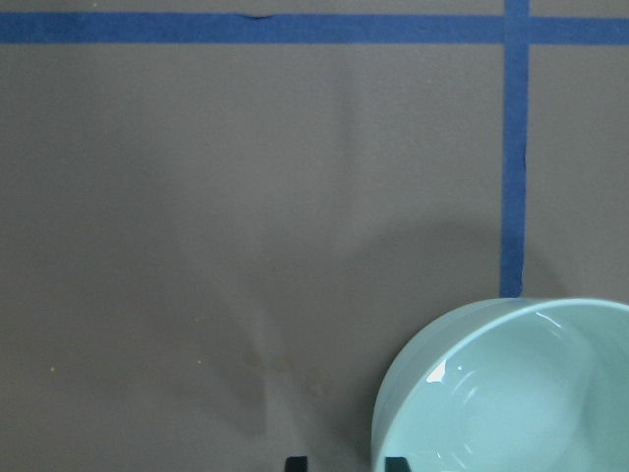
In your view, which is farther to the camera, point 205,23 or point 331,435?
point 331,435

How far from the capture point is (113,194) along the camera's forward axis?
0.159 meters

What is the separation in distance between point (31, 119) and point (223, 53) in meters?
0.068

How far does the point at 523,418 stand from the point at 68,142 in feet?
0.660

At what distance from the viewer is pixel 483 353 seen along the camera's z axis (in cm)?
17.8

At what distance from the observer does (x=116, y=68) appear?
15.4cm

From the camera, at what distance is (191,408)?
172mm

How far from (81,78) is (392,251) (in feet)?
0.408

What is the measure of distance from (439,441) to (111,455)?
12.7cm

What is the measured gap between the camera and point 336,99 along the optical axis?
163 millimetres

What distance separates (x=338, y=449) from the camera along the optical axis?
0.181 metres

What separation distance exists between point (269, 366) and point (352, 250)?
0.177 ft

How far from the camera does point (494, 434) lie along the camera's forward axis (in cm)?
18.4

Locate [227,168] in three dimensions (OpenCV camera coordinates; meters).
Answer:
(-0.031, -0.025, 0.162)

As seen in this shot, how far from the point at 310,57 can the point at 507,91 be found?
0.074m

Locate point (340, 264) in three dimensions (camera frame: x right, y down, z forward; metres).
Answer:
(0.010, 0.010, 0.171)

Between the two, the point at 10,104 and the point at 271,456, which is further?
the point at 271,456

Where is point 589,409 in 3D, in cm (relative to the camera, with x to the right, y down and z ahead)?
(11.1, 7.0, 18.4)

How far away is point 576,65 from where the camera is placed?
0.559ft

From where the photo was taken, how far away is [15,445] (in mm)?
167

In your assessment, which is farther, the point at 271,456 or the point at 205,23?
the point at 271,456
